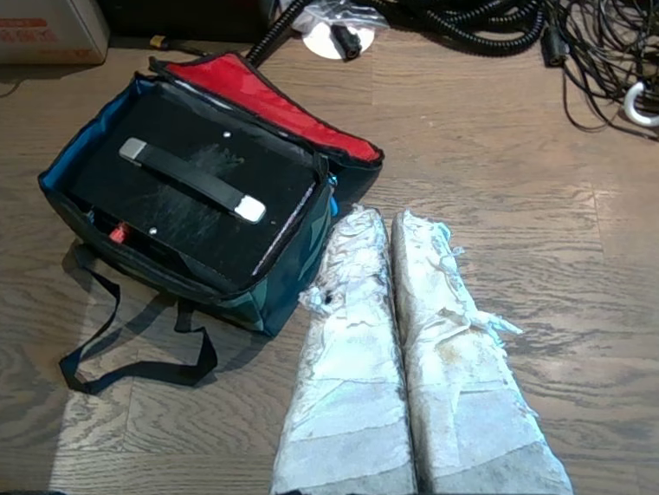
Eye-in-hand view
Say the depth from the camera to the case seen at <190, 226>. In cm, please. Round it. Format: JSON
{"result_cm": 63}
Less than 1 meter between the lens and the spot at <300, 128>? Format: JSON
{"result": true}
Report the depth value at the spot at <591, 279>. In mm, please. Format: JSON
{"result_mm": 742}
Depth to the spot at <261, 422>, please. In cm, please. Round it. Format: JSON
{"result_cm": 68}
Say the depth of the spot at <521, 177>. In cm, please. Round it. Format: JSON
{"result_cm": 81}
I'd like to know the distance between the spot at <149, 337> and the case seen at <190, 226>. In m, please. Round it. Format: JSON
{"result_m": 0.19}
